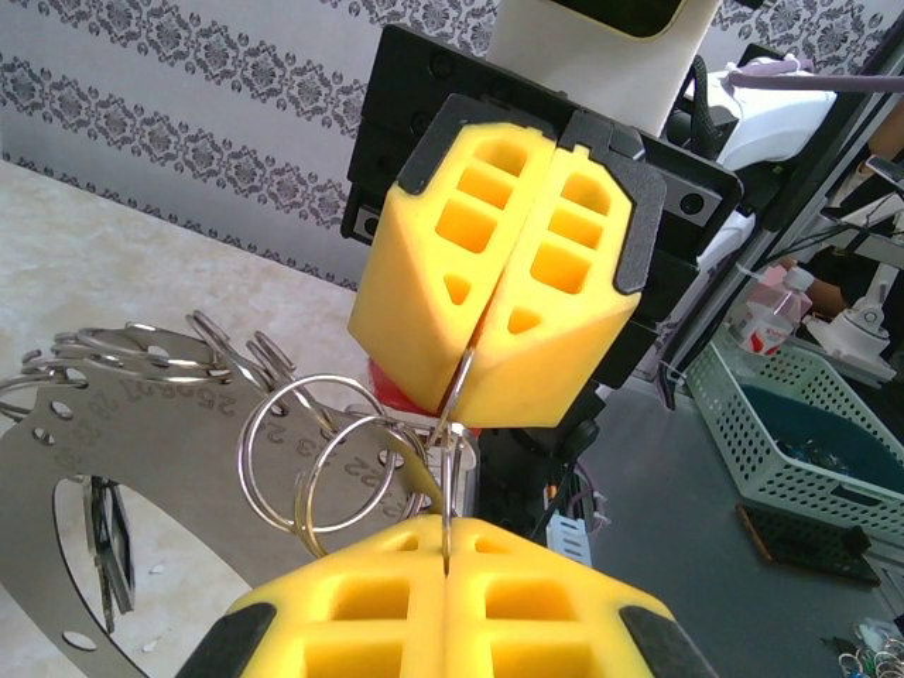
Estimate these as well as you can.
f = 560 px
### What translation vector, in millimetres, points from the camera to the bottle? Axes: x right, y up, z backward.
(455, 44, -758)

